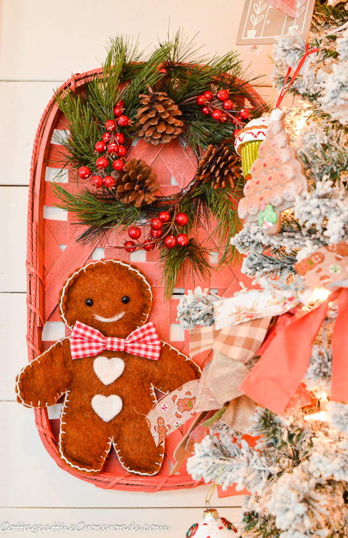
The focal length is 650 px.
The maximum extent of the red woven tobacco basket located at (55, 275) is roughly 54.4 centimeters.
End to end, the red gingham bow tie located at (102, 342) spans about 12.0 centimeters.
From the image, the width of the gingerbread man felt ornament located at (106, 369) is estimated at 23.4 centimeters.
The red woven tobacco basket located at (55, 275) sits 90.0 centimeters from the camera.
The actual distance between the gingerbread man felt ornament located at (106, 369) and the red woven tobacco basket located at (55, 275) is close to 14.9 centimeters.
